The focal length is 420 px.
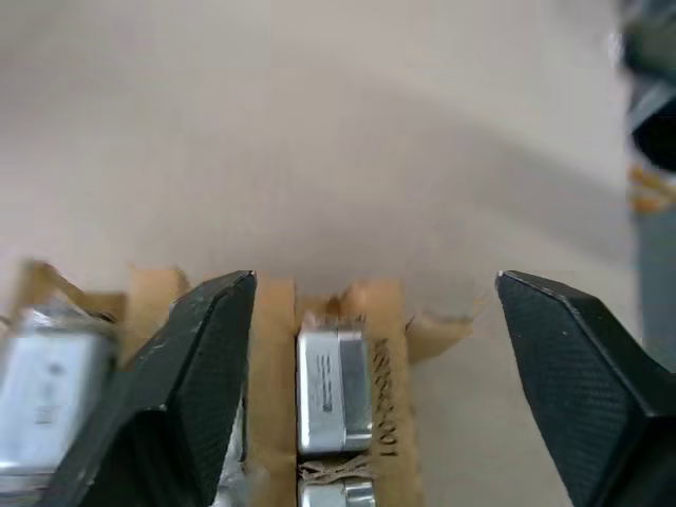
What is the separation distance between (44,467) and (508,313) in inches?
5.15

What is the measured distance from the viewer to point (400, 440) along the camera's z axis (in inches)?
5.76

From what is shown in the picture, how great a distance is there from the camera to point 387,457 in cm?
14.5

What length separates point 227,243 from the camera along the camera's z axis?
0.199 m

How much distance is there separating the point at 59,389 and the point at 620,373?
142mm

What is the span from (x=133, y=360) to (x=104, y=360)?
0.275ft

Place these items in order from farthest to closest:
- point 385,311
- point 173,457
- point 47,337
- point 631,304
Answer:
1. point 631,304
2. point 385,311
3. point 47,337
4. point 173,457

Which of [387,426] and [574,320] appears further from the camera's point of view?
[387,426]

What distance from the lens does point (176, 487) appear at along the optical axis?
2.53 inches

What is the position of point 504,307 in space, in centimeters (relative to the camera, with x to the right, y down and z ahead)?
(3.7, 1.2, 9.2)

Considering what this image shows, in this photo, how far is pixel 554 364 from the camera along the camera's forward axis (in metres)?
0.078

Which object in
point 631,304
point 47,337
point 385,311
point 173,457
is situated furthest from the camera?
point 631,304

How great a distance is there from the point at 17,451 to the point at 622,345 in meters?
0.151

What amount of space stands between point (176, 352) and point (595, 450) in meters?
0.068

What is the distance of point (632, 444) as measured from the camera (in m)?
0.059

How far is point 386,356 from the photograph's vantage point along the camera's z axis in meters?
0.157

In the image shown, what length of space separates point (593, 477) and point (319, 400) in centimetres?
8.9

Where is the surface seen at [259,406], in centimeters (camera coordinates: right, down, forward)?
(-2.7, 5.1, 14.0)

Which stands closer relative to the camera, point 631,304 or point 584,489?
point 584,489

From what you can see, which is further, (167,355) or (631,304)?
(631,304)

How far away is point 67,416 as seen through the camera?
0.120 metres

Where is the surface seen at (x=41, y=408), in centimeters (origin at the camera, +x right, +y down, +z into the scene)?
(-8.7, 4.5, 12.1)

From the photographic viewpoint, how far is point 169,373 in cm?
6.1
